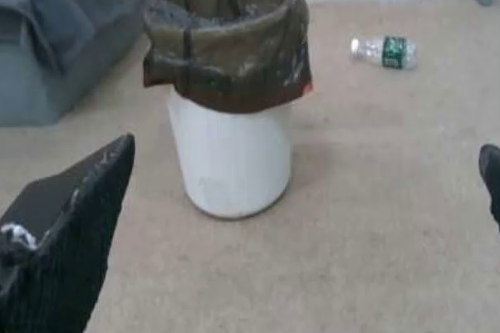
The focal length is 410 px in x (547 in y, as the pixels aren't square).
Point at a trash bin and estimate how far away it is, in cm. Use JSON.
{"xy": [229, 121], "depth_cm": 59.8}
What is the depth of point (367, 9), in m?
1.392
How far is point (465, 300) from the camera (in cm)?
50.9
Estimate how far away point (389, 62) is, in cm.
104.2
